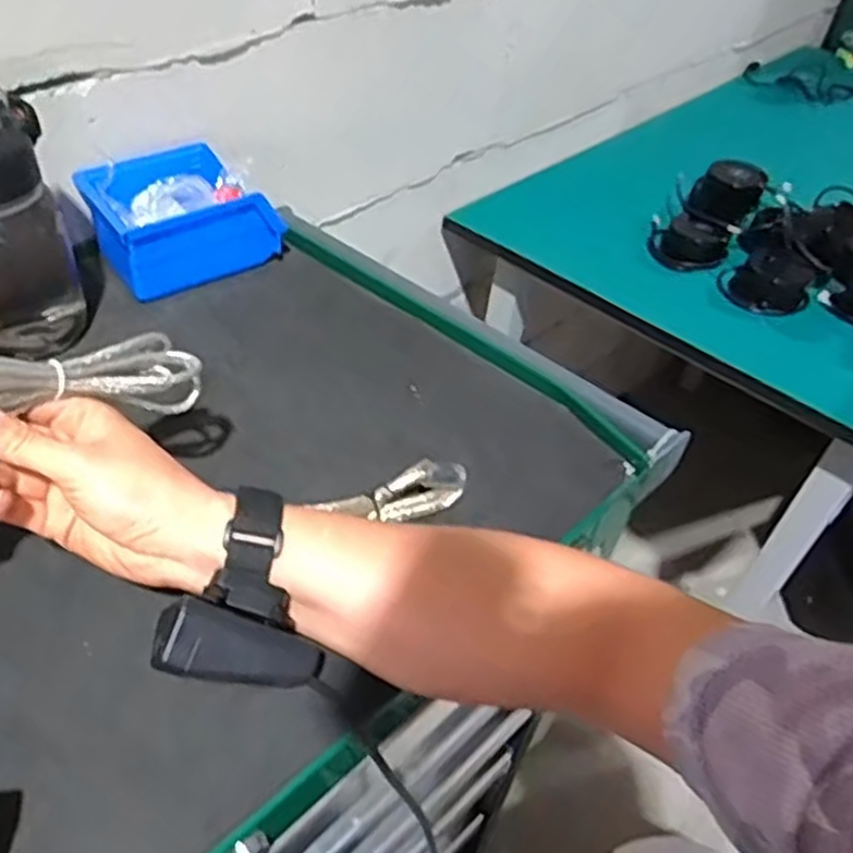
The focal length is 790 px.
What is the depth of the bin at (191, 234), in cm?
65.1
